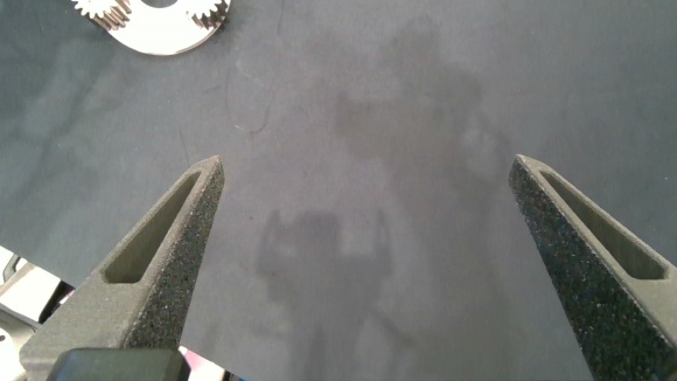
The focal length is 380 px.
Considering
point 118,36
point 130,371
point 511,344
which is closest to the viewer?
point 130,371

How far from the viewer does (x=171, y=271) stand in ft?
0.27

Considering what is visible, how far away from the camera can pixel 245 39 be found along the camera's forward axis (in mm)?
380

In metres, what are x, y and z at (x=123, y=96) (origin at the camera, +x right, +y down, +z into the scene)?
(-0.215, -0.094, 0.371)

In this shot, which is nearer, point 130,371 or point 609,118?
point 130,371

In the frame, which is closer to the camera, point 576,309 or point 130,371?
point 130,371

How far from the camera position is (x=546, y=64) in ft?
1.30

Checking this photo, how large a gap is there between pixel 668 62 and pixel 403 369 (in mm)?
427

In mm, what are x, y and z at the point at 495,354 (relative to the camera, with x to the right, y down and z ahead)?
(159, 167, 388)

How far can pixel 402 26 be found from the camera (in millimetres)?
389

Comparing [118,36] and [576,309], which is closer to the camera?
[576,309]

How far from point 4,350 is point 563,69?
65.2 cm

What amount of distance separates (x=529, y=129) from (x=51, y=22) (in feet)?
1.63

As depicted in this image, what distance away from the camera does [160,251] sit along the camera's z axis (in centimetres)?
8.4

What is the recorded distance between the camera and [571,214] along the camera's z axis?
97 millimetres

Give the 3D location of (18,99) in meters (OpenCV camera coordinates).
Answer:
(-0.318, -0.090, 0.365)

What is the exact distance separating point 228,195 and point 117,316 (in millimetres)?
313

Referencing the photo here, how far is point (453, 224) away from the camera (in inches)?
15.28

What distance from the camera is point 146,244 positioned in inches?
3.53

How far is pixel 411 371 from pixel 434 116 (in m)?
0.26

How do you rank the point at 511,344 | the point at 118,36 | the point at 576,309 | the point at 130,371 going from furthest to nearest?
the point at 511,344, the point at 118,36, the point at 576,309, the point at 130,371

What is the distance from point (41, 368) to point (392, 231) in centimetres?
33.7

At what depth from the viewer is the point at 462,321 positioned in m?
0.39
